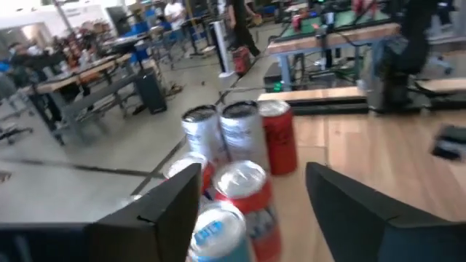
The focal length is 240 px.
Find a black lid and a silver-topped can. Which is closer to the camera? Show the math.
Black lid: at (198, 113), depth ≈ 34.9 cm
Silver-topped can: at (240, 118), depth ≈ 31.2 cm
Comparison: 31.2 < 34.9
Closer to the camera: silver-topped can
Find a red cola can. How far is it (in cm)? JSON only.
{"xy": [242, 181], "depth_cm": 25.1}
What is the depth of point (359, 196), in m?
0.07
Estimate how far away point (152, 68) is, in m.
3.60
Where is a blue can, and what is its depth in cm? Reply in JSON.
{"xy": [220, 244], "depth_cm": 17.4}
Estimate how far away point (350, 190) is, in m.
0.08
